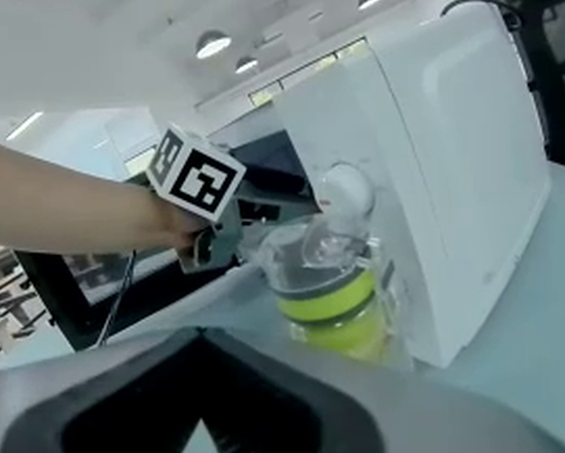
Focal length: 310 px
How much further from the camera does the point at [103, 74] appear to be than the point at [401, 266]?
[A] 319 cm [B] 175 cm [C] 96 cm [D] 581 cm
A
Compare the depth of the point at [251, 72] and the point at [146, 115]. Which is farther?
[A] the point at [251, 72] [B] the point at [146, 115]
A
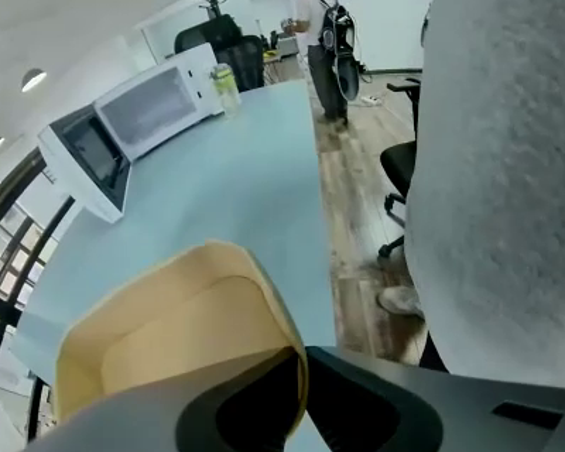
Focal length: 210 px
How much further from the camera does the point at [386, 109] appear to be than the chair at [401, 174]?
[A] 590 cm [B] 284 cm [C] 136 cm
C
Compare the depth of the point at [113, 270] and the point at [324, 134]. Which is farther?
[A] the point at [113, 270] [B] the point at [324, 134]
B
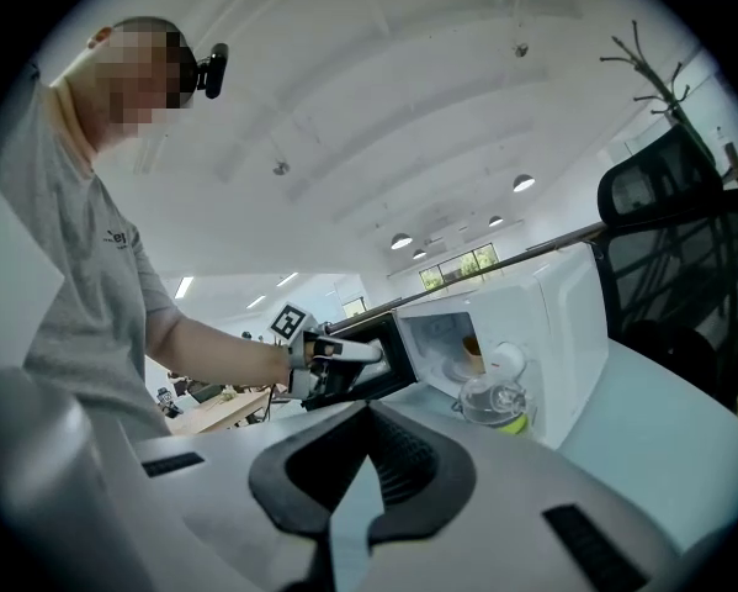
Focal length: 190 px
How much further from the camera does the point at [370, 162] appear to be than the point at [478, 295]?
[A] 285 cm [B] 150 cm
A
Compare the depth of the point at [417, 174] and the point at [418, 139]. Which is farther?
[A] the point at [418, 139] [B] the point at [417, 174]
B
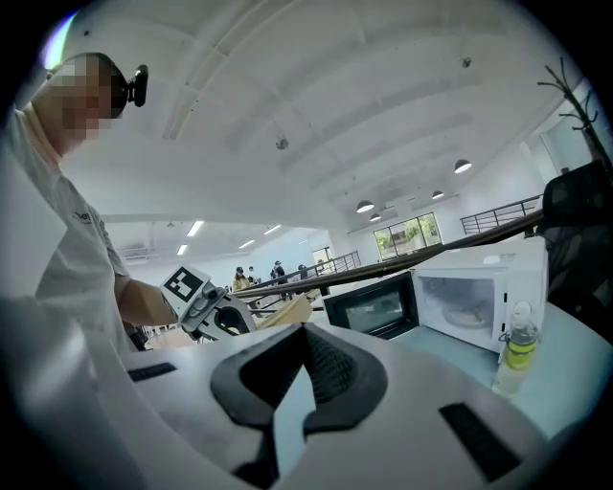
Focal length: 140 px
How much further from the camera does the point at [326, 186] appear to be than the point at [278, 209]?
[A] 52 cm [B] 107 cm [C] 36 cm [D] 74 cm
B
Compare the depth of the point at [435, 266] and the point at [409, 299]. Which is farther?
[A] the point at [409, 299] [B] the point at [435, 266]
A
